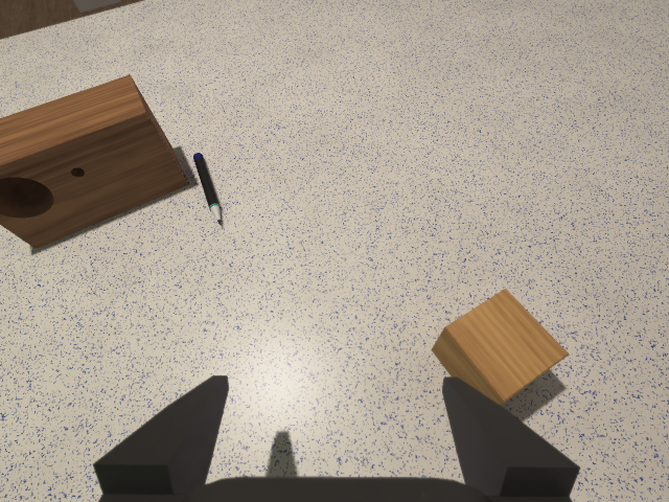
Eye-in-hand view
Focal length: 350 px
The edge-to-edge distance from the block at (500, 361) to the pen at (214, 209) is 7.2 inches.
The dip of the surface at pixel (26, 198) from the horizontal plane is 23°.
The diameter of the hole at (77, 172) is 0.3 inches.
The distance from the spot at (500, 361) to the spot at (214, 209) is 9.0 inches.
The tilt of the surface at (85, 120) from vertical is 90°.
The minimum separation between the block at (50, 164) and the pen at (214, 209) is 0.4 inches.
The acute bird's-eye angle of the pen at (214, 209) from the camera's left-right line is 66°.
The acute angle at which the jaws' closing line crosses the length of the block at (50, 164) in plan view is 30°.
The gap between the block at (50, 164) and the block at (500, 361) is 9.6 inches.
